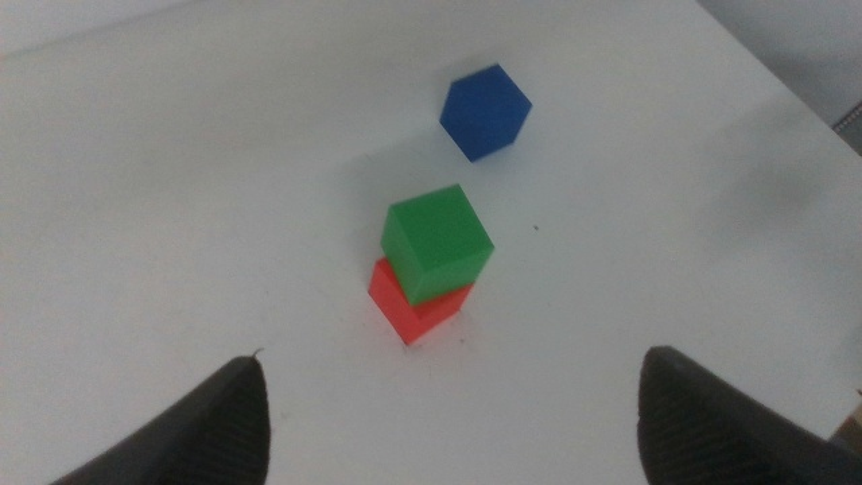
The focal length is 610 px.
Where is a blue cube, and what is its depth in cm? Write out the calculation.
Position in the image: (485, 111)
Edges: (450, 137), (516, 86)
Apparent span = sqrt((516 - 450)^2 + (137 - 86)^2) = 83 px
Physical span: about 7.5 cm
Depth = focal length * physical span / apparent span = 610 * 7.5 / 83 = 55.1 cm
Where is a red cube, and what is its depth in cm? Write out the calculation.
Position in the image: (407, 309)
Edges: (369, 292), (450, 317)
Apparent span = sqrt((450 - 369)^2 + (317 - 292)^2) = 85 px
Physical span: about 6.3 cm
Depth = focal length * physical span / apparent span = 610 * 6.3 / 85 = 45.2 cm
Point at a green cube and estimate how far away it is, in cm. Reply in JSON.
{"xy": [434, 240], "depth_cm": 37.0}
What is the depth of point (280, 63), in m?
0.580
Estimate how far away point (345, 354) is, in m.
0.439
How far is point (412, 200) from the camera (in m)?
0.383
